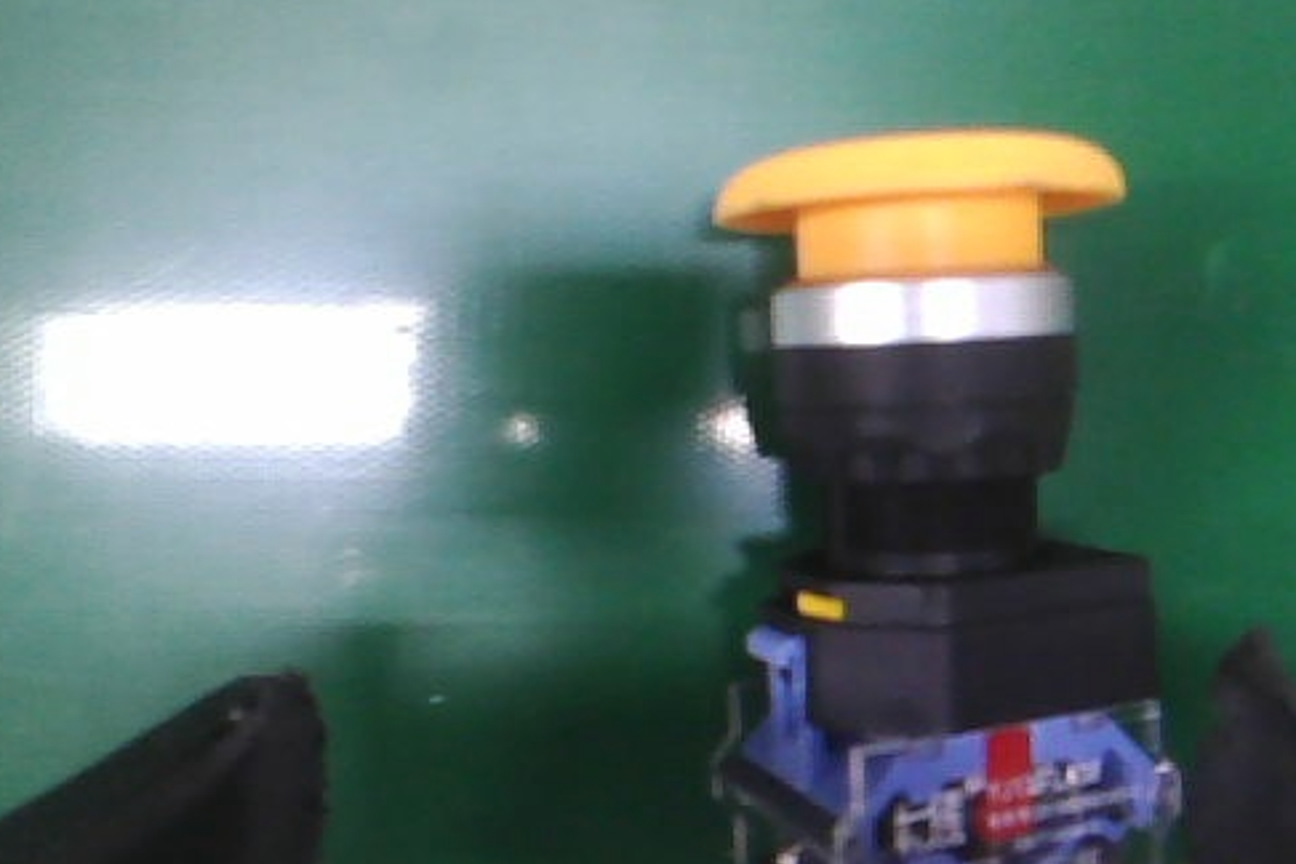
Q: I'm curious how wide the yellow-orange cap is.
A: 1.2 cm
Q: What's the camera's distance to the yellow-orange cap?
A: 11.8 cm
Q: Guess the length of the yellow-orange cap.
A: 4.0 cm
